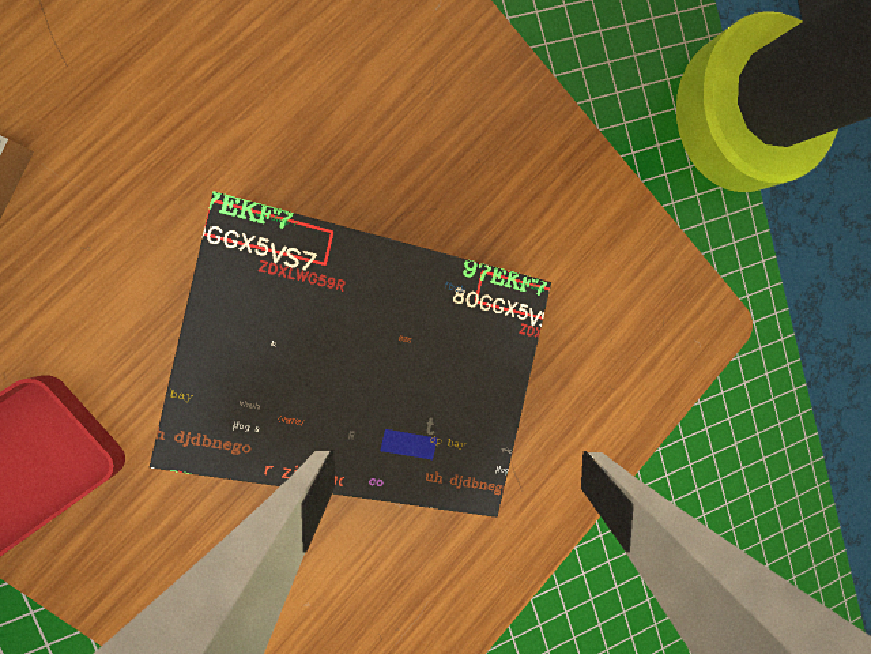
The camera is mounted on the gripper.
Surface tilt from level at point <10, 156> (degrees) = 90
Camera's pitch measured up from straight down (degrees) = 11
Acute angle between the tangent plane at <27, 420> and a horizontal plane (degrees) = 0
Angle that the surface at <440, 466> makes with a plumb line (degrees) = 90
